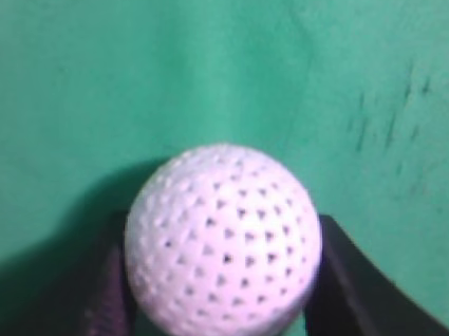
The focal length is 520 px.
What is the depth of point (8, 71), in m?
0.130
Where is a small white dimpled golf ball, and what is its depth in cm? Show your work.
Position in the image: (223, 225)
Endpoints: (134, 203), (309, 291)
Size in the image = √((309 − 134)² + (291 − 203)²) = 196 px
Actual size ≈ 3.8 cm
Depth = focal length × actual size / size in the image = 520 × 3.8 / 196 = 10.1 cm
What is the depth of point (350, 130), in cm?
12.7
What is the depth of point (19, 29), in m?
0.129
